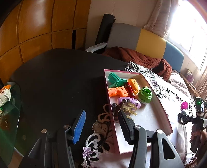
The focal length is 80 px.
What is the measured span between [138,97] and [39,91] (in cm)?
35.3

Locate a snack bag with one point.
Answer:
[5,93]

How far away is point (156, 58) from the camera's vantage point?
758 millimetres

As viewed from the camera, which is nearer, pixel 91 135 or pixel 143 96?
pixel 91 135

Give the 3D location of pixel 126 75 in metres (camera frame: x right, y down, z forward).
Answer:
(0.112, -0.065, 0.341)

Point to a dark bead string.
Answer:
(117, 109)

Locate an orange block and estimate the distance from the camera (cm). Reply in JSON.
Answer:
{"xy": [117, 91], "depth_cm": 25.0}

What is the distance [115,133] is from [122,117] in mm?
68

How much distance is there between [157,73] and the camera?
0.60 metres

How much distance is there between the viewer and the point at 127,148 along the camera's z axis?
142mm

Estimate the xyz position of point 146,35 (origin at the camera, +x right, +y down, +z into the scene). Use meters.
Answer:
(0.557, -0.670, 0.691)

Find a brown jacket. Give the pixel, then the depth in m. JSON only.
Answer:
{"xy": [139, 58], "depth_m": 0.703}

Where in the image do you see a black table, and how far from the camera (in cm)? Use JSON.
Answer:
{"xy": [58, 80], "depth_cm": 28.0}

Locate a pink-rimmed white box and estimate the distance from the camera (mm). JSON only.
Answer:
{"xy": [148, 116], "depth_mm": 214}

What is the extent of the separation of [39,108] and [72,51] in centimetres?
48.5

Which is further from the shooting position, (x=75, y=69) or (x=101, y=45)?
(x=101, y=45)

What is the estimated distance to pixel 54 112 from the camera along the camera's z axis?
186 mm

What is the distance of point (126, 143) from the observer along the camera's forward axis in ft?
0.50

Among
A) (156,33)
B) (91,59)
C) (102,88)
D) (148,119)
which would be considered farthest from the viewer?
(156,33)

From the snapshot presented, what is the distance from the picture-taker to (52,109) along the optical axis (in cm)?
19.2

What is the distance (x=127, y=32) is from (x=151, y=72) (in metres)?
0.68

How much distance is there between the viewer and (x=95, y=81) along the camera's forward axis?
11.87 inches

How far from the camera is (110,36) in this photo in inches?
33.55
